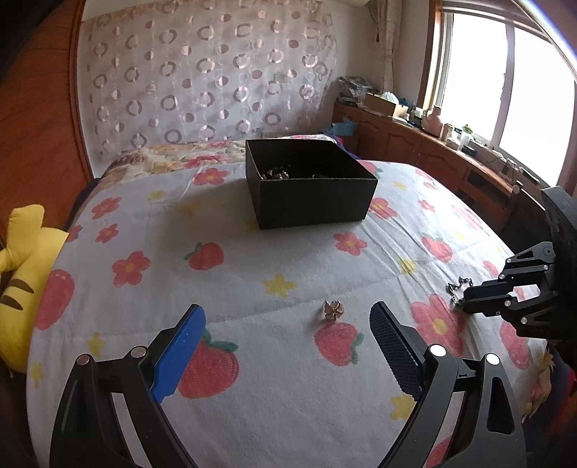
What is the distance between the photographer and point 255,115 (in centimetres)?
176.8

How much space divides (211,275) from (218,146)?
3.944 feet

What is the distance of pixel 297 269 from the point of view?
7.46 inches

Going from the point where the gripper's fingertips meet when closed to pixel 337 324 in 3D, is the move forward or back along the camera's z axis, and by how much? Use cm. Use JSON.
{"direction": "forward", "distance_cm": 2.2}

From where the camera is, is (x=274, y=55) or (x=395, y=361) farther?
(x=274, y=55)

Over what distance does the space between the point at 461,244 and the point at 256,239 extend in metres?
0.27

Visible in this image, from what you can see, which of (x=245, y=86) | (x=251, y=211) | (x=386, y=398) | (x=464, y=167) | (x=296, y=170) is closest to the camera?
(x=386, y=398)

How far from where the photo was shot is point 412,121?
1.43 m

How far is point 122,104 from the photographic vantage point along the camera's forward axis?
3.863 ft

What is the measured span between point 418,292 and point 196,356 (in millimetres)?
193

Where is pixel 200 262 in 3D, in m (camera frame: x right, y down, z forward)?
(-0.077, 0.016, 0.185)

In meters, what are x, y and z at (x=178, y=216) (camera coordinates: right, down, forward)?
(-0.125, -0.033, 0.230)

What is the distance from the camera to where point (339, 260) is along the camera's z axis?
20.2cm

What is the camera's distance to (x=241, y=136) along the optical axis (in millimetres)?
1863

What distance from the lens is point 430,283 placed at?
0.19 meters

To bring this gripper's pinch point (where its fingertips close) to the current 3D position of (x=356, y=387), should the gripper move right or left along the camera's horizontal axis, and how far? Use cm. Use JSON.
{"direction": "right", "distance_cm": 4.4}

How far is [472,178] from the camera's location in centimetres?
90.7

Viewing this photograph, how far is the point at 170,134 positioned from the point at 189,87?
453 mm

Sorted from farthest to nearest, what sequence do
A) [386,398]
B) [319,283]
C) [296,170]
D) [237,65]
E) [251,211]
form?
[237,65] > [296,170] > [251,211] > [319,283] > [386,398]

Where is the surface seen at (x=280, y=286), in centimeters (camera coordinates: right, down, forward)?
(-0.7, 3.3, 17.5)

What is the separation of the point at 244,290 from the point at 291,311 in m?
0.04

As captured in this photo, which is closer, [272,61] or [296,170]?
[296,170]

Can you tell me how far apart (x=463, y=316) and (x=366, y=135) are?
6.167 ft

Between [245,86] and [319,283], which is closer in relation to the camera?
[319,283]

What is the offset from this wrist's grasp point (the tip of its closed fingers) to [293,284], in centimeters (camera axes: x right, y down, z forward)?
(0.4, -0.3, 4.7)

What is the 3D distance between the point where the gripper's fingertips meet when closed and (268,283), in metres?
0.05

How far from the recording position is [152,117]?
4.588 ft
